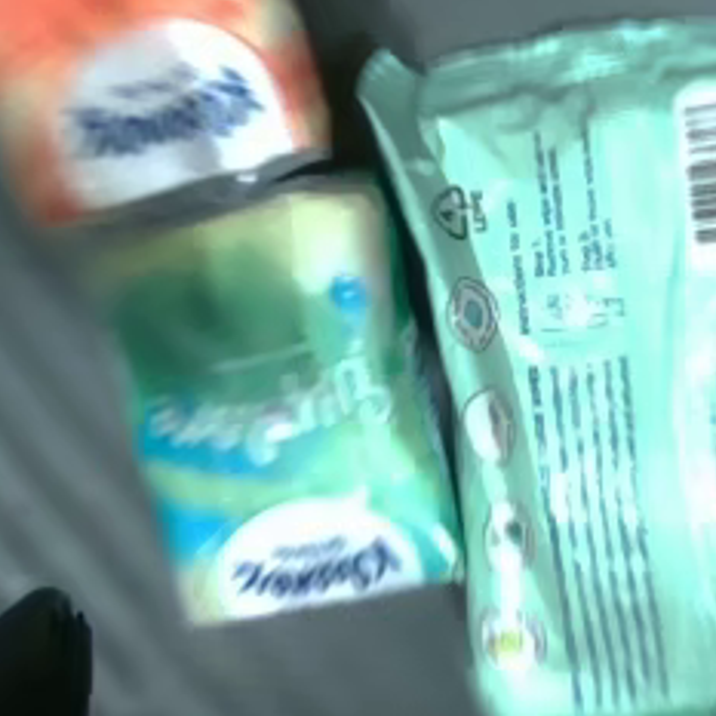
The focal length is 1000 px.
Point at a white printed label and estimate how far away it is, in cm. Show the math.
Pixel: (167, 109)
Edges: (56, 135), (273, 77)
Size in pixels = √((273 - 56)² + (135 - 77)²) = 225 px
Physical size ≈ 3.5 cm
Distance from the camera = focal length × physical size / size in pixels = 1000 × 3.5 / 225 = 15.6 cm
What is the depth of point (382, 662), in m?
0.214
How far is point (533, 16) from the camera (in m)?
0.179
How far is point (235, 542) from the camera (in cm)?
17.4
